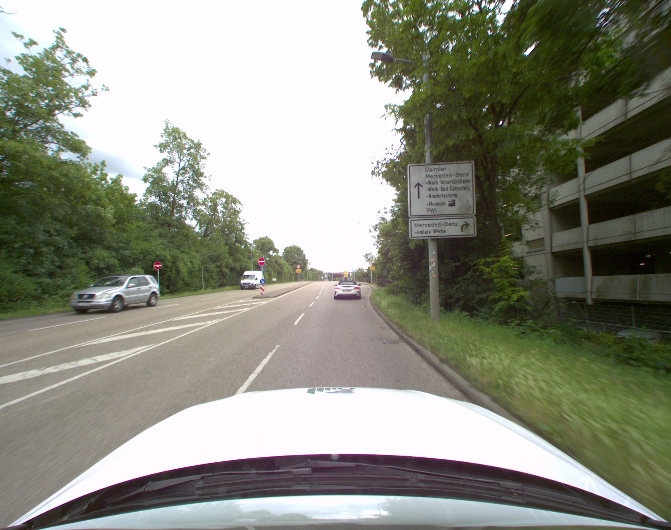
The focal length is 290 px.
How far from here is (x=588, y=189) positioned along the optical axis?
16.7 metres

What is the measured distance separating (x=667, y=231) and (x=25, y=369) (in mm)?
21357

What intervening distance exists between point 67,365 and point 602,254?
26.4m

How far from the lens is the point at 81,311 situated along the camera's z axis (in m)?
12.9

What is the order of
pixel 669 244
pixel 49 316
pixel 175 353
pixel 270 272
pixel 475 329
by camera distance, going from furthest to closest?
pixel 270 272, pixel 669 244, pixel 49 316, pixel 475 329, pixel 175 353

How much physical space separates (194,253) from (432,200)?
87.4 ft

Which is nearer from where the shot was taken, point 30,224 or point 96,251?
point 30,224

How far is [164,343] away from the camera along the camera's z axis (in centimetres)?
664

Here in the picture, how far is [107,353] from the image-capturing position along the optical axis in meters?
5.71

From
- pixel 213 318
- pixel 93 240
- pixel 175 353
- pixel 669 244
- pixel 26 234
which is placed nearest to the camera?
pixel 175 353

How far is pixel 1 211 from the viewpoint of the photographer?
15006mm

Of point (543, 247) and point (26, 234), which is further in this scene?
point (543, 247)

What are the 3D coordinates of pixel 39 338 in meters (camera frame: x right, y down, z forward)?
(-7.57, 1.85, 7.16)

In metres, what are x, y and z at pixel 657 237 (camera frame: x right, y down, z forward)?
(14.35, -1.20, 13.55)

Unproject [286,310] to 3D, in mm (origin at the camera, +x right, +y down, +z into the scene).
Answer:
(-2182, 1993, 12775)

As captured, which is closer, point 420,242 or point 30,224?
point 420,242

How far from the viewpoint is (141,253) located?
21057 mm

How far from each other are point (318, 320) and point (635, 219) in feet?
52.3

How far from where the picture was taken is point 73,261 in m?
16.2

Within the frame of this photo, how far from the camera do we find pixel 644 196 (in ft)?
55.4

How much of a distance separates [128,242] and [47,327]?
14245mm

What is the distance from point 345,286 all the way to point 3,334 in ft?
49.9

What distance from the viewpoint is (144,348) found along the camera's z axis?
613cm
